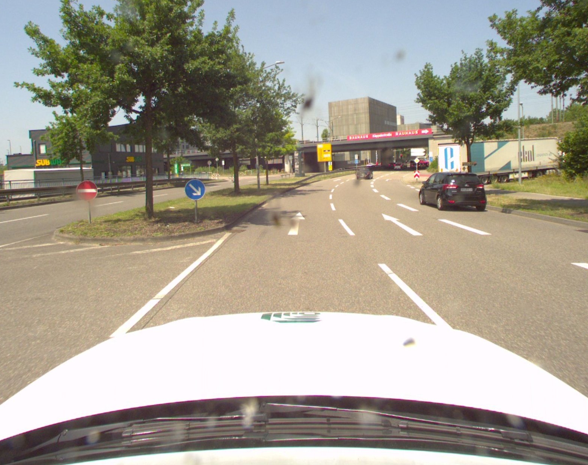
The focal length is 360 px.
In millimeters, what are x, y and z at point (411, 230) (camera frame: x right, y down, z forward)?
(3153, -85, 10019)

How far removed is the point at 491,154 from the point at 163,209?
29875 millimetres

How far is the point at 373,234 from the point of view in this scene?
9.51 m

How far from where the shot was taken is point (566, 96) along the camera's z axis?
11.9 metres

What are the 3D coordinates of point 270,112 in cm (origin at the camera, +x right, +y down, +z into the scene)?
(-151, -735, 2185)

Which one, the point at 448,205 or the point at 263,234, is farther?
the point at 448,205

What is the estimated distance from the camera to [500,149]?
109 feet

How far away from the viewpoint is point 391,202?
18637 millimetres

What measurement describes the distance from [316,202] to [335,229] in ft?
28.4

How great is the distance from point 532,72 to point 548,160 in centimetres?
3138

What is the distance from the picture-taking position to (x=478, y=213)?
13852mm

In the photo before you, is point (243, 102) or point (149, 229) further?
point (243, 102)

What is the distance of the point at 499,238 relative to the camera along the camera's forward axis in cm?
867

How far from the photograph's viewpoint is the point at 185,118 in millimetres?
11602

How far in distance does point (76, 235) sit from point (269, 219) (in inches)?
225

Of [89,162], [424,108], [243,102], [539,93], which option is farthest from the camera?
[89,162]

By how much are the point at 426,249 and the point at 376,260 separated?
1.54 m

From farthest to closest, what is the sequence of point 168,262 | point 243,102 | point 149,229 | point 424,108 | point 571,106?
point 243,102 > point 424,108 > point 571,106 > point 149,229 > point 168,262

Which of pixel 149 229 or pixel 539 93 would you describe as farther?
pixel 539 93

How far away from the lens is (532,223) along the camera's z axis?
36.8 ft

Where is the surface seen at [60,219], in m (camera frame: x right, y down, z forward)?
(-8.65, -0.49, 13.38)

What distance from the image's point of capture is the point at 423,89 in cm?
2061

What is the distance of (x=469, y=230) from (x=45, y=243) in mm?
10687
